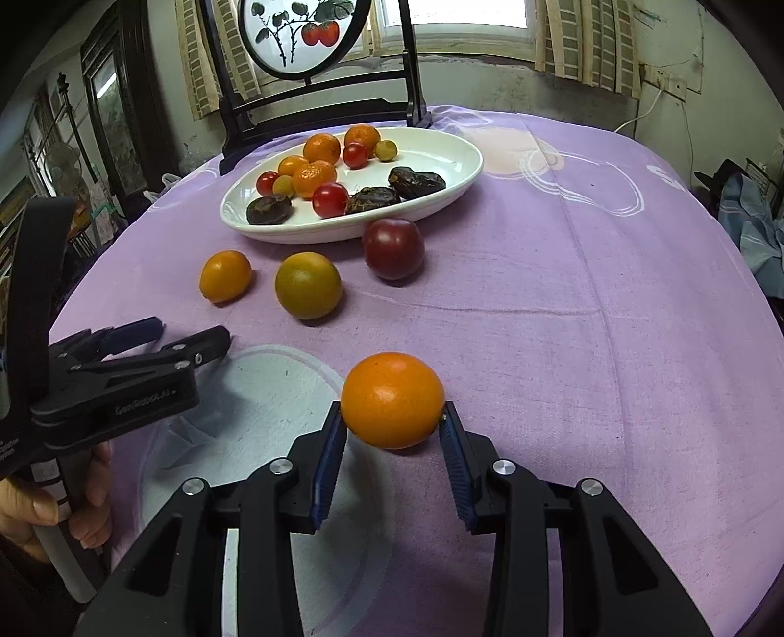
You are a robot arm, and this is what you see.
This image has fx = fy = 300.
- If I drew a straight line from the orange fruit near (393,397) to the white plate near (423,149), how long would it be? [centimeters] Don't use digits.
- thirty-one centimetres
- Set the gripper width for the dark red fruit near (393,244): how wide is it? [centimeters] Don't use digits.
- four centimetres
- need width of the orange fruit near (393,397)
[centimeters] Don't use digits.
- four centimetres
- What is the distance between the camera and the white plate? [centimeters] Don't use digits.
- thirty centimetres
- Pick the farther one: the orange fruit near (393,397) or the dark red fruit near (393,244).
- the dark red fruit
